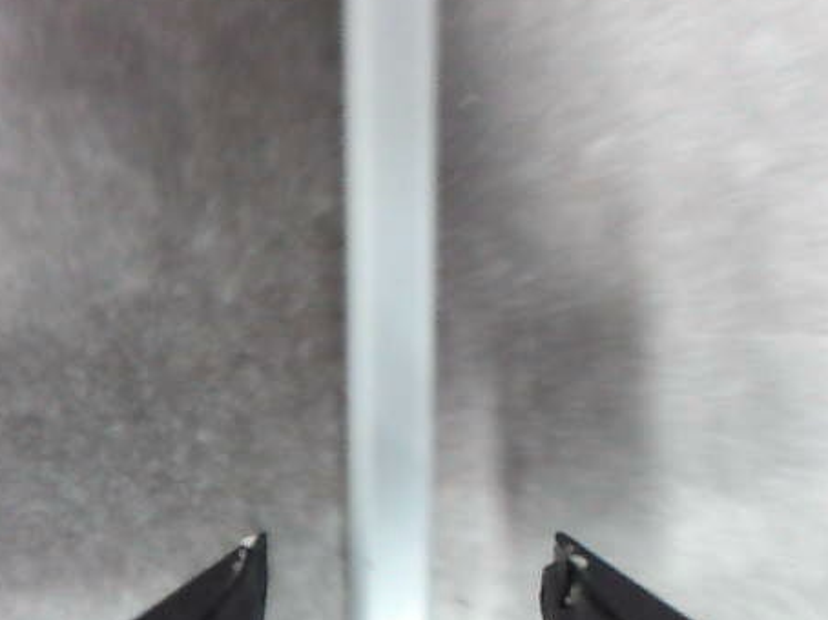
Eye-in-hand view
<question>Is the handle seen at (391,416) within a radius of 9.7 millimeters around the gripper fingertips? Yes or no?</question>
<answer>no</answer>
